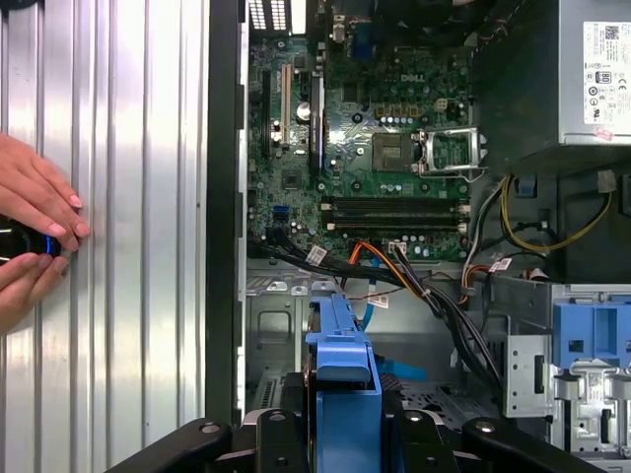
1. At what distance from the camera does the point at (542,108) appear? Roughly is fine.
about 312 millimetres
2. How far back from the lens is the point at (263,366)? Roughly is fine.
about 438 millimetres
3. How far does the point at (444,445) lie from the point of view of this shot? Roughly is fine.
about 96 millimetres
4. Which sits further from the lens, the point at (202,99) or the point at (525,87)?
the point at (202,99)
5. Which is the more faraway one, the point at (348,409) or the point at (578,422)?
the point at (578,422)
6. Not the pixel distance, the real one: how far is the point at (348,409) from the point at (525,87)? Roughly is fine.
about 333 millimetres
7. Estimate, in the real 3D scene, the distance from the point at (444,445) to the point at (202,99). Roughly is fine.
about 439 millimetres
